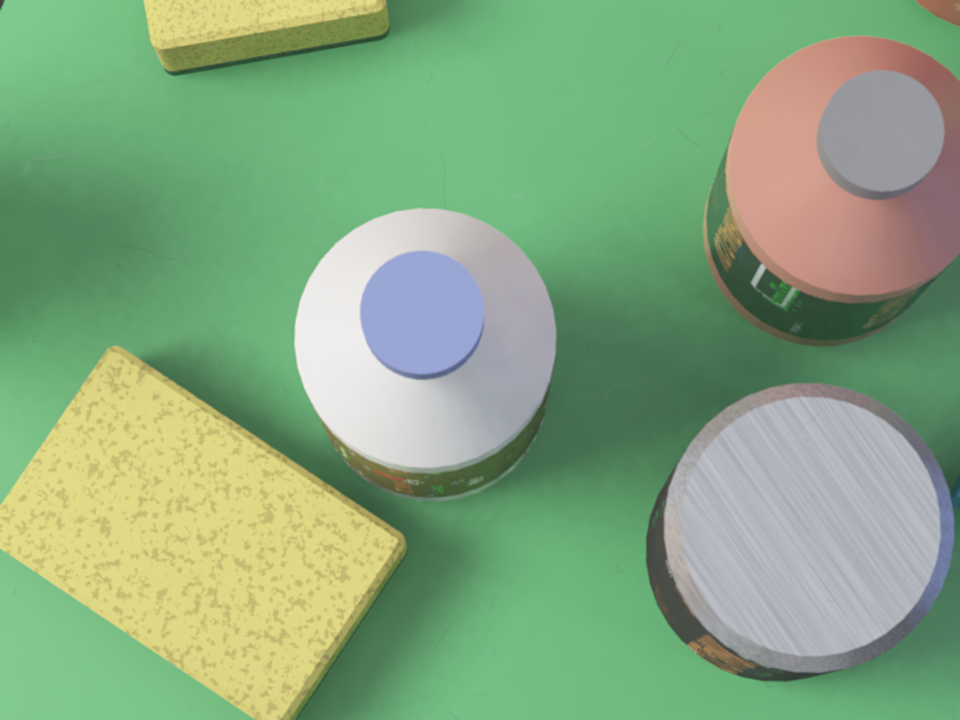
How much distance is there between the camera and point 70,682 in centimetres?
95.5

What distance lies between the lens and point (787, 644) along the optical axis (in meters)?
0.846

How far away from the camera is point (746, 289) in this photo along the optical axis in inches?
36.42

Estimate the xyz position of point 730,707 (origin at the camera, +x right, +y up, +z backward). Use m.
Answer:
(0.071, -0.099, -0.953)

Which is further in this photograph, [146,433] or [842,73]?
[146,433]

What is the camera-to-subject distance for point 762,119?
855 mm

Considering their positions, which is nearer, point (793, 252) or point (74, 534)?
point (793, 252)

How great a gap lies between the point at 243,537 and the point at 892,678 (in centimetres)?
19.0

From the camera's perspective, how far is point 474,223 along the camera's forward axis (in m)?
0.854

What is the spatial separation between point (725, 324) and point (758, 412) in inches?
4.57

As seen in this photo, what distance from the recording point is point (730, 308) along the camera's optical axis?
0.967m

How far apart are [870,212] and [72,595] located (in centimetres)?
25.0

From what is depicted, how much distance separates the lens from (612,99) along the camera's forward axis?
97.4cm

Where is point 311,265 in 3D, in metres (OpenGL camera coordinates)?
(-0.049, 0.027, -0.969)

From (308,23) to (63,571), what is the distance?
0.549ft

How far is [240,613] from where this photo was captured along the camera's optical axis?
0.923 meters

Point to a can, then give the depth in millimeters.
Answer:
(800,534), 849 millimeters
